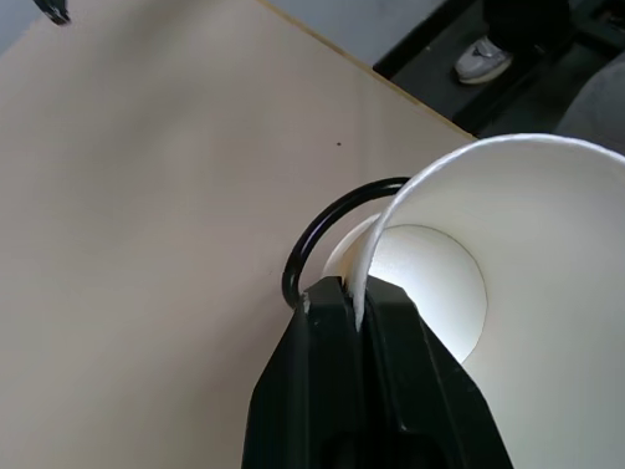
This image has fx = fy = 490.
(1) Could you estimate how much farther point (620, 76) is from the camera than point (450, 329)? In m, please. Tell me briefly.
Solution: The extra depth of point (620, 76) over point (450, 329) is 0.226 metres.
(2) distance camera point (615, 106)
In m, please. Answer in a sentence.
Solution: The distance between the camera and point (615, 106) comes out to 0.387 metres.
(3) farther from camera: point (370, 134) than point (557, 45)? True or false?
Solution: false
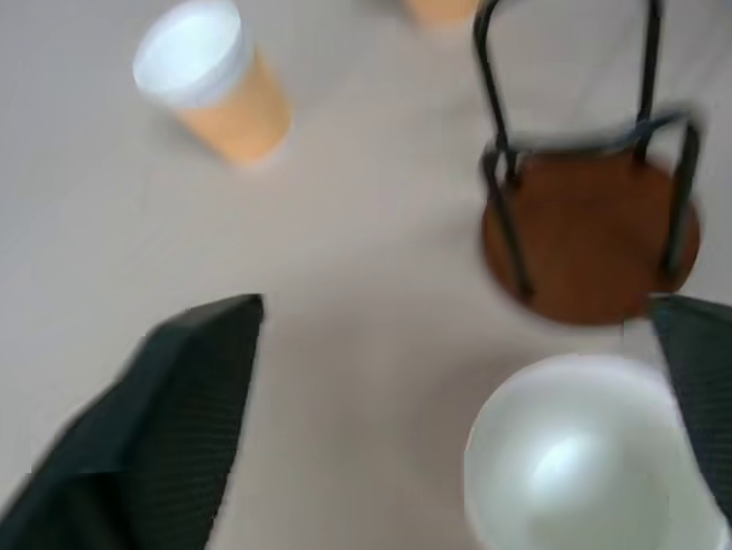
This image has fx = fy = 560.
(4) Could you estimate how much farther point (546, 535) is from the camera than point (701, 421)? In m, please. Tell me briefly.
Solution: The extra depth of point (546, 535) over point (701, 421) is 0.124 metres.
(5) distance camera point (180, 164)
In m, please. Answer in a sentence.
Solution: The distance between the camera and point (180, 164) comes out to 0.402 metres.
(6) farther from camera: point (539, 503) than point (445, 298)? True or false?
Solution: false
